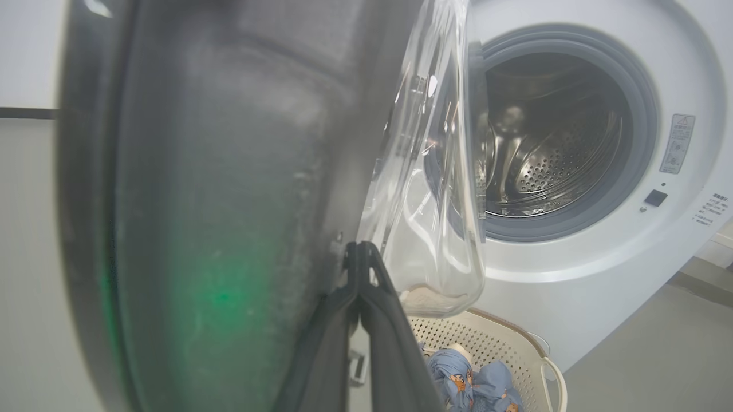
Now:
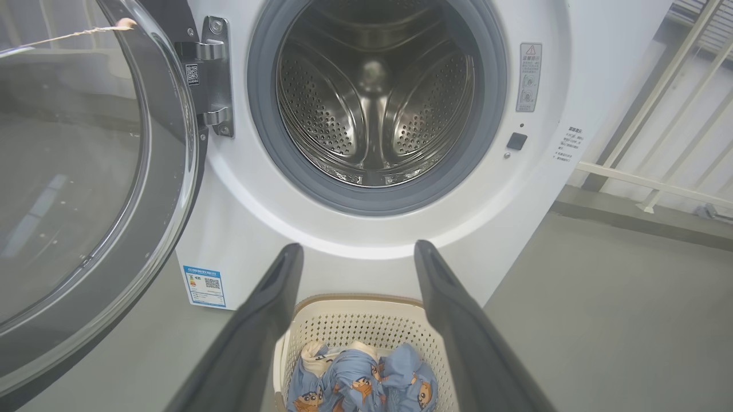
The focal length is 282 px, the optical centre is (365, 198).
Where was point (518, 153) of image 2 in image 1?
[655, 208]
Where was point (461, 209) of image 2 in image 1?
[584, 251]
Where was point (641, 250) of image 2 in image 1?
out of view
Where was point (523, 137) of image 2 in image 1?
[663, 195]
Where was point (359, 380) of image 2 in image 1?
[457, 375]
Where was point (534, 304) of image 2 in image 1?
[642, 380]
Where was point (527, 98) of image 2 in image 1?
[673, 161]
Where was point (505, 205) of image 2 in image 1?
[632, 256]
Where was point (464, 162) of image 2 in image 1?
[597, 207]
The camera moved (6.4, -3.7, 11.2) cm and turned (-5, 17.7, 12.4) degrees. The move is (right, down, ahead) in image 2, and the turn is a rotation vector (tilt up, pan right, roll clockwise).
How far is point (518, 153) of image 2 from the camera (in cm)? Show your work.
Match in image 1: (655, 208)
Lens distortion: too large to triangulate
Depth: about 38.9 cm
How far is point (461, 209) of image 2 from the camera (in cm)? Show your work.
Match in image 1: (584, 251)
Lens distortion: small
Corrected for the turn = (584, 251) rotated by (5, -17.7, -12.4) degrees = (471, 188)
Parallax in y = 188 - 209 = -21 px
Pixels from centre = 188 - 198 = -10 px
Depth = (focal length * move down - pixels from centre * move ahead) / parallax = (282 * (-3.7) - (-10) * 11.2) / (-21) = (-1043.4 - (-112)) / (-21) = -931.4 / (-21) = 44.4 cm
